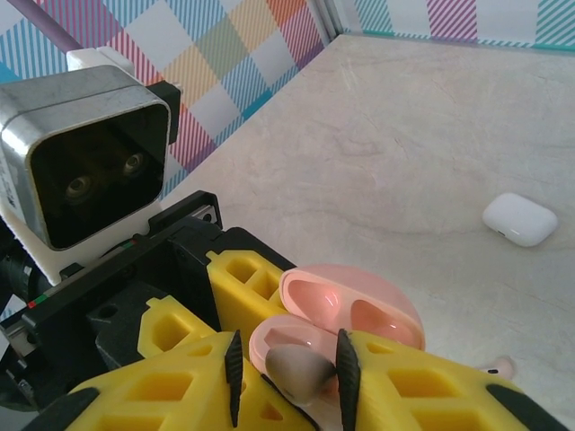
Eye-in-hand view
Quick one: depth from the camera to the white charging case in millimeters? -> 349 millimetres.
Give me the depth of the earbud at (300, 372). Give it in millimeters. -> 97 millimetres.
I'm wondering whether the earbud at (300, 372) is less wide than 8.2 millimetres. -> No.
